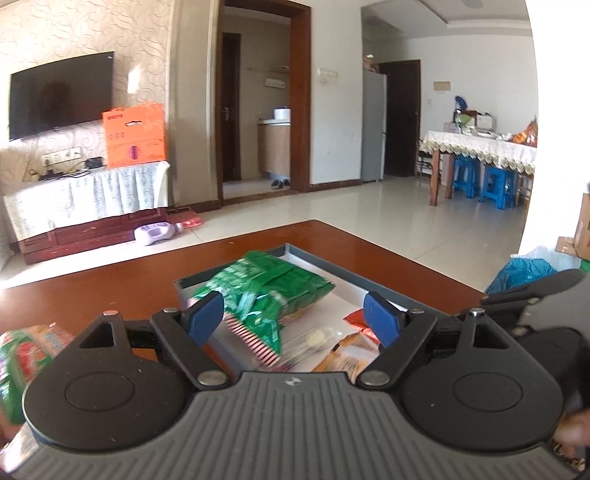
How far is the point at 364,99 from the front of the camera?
309.5 cm

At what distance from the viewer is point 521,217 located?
229.0cm

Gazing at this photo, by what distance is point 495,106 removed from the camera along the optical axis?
2.973 m

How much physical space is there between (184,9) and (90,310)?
2411mm

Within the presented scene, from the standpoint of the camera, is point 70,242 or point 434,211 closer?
point 70,242

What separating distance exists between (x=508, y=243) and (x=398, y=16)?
3517 millimetres

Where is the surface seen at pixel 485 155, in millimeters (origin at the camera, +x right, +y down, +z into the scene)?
(1698, -668, 1959)

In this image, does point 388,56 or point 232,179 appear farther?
point 388,56

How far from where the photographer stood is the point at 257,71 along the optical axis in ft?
11.076

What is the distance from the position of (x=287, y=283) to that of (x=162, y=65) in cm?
225.8

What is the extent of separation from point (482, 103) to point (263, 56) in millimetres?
3346

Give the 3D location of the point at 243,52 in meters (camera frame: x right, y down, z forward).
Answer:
(-0.706, -2.431, 3.166)

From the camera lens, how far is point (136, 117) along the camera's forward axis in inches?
54.79

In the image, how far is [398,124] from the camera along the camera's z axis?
4.310 meters

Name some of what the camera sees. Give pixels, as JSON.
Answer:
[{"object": "clear packet", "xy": [313, 338]}]

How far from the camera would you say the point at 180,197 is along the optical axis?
6.970ft

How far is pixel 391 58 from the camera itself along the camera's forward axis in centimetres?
418.8

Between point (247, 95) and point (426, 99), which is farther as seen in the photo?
point (426, 99)
